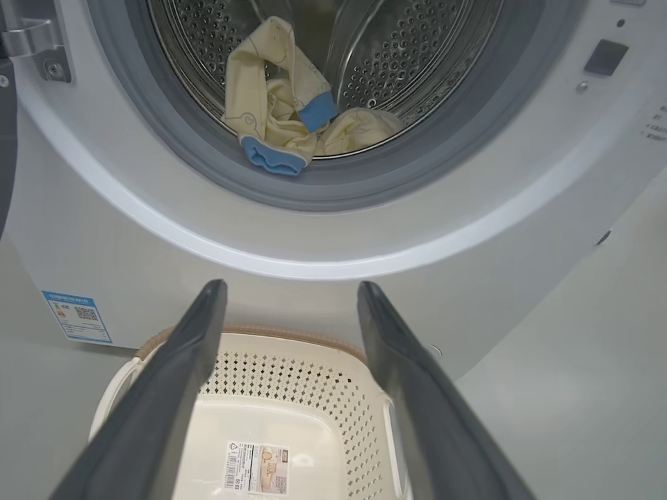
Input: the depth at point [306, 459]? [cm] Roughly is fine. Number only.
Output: 44
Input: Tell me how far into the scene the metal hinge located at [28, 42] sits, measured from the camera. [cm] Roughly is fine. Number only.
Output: 19
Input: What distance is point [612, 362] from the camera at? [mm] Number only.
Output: 713
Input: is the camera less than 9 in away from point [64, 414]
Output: no
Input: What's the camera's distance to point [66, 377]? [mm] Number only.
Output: 431
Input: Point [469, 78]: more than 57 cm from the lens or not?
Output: no
